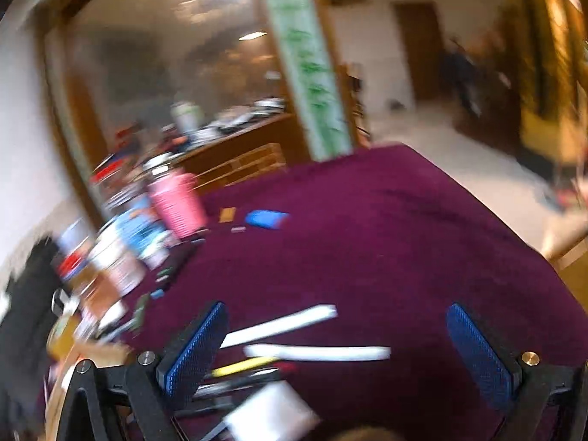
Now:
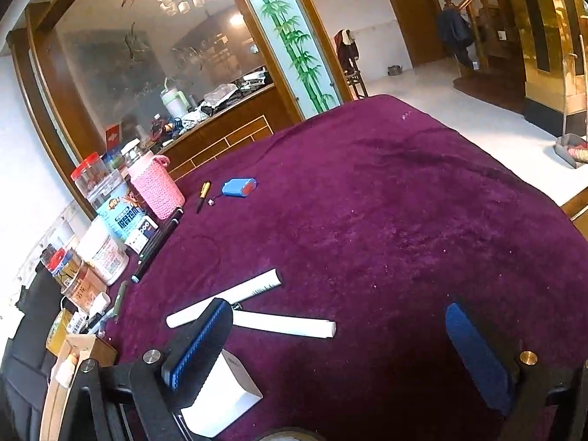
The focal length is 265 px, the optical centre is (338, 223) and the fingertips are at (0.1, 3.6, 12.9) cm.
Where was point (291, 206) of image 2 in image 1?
[326, 246]
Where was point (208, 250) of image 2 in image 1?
[239, 276]
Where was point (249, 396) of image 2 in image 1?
[301, 415]
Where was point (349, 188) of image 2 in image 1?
[380, 235]
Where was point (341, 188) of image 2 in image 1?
[372, 235]
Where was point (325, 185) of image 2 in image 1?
[357, 230]
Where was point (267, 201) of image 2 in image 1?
[301, 238]
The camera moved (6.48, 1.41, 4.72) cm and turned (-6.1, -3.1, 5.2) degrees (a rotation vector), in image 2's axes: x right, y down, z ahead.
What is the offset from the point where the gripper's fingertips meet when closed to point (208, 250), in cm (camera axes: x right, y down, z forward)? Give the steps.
Same point in image 1: (239, 276)
Lens distortion: too large to triangulate
Depth ≈ 32.5 cm
Right of the camera ≈ -17.5 cm
Down from the camera ≈ 3.6 cm
Offset = (right, down, depth) - fingertips = (-17.5, 3.6, 32.5) - (0.1, 3.6, 12.9) = (-17.6, 0.0, 19.6) cm
Between the fingers? no
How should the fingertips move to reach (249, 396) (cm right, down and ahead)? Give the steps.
Same point in image 1: (301, 415)
Lens distortion: too large to triangulate
Depth ≈ 14.0 cm
Right of the camera ≈ -5.9 cm
Down from the camera ≈ 11.4 cm
Offset = (right, down, depth) - fingertips = (-5.9, 11.4, 14.0) - (0.1, 3.6, 12.9) = (-6.0, 7.8, 1.1) cm
Between the fingers? no
